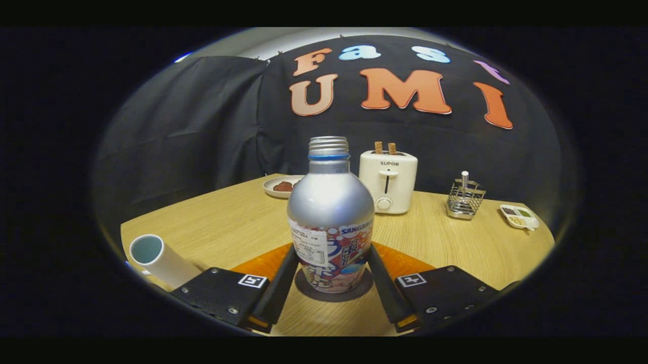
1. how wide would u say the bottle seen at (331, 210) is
5.9 centimeters
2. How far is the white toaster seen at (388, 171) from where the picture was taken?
34.1 centimeters
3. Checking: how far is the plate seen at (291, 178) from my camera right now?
62.4 centimeters
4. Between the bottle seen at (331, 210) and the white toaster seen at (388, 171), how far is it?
28.0 centimeters
